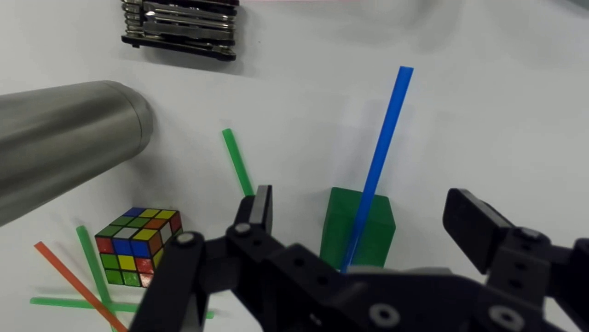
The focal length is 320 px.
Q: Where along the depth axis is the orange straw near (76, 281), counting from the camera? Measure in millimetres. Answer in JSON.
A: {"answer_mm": 352}
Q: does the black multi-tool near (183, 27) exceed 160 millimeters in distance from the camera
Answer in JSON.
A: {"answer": true}
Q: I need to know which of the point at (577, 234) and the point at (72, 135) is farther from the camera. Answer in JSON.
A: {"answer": "point at (577, 234)"}
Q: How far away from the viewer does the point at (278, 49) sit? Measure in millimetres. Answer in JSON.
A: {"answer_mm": 249}
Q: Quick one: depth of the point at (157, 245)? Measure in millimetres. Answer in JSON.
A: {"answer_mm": 287}
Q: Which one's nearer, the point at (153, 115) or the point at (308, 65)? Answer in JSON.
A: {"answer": "point at (308, 65)"}
